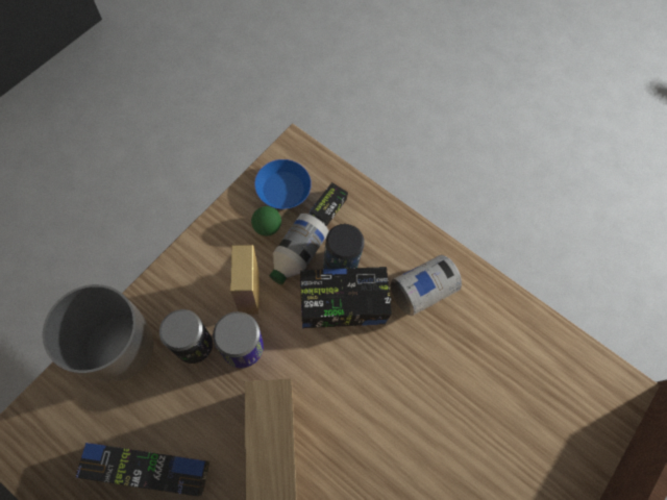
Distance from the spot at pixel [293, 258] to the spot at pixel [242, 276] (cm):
12.9 centimetres
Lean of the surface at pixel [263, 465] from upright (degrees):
90°
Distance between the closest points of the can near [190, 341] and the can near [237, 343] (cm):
1.5 centimetres
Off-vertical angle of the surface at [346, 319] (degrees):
2°
